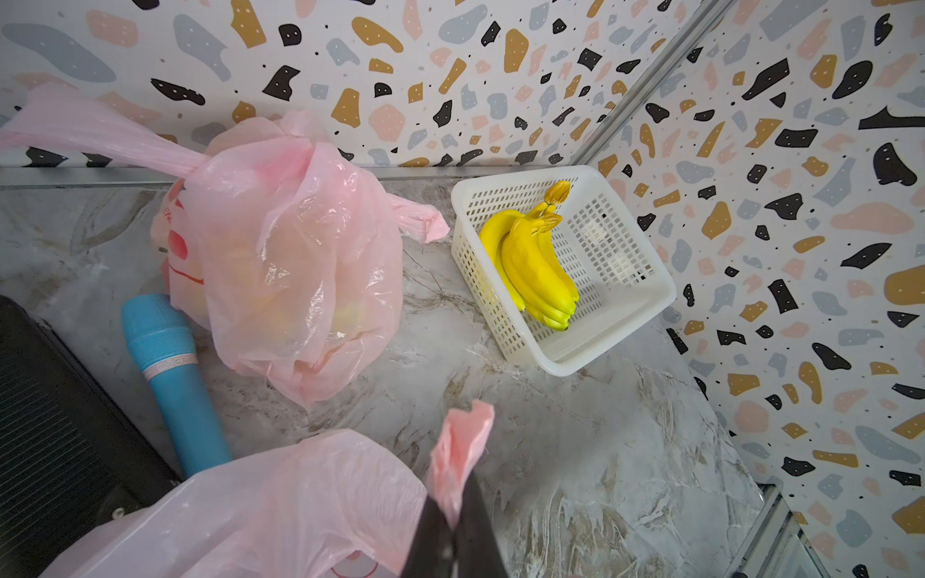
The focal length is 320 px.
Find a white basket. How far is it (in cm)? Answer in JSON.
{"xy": [605, 251], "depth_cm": 59.5}
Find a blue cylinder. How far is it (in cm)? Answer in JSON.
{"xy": [159, 335], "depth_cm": 27.8}
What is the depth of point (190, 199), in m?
0.21
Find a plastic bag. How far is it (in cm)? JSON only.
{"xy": [284, 242], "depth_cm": 23.6}
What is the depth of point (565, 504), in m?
0.41
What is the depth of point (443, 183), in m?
0.56
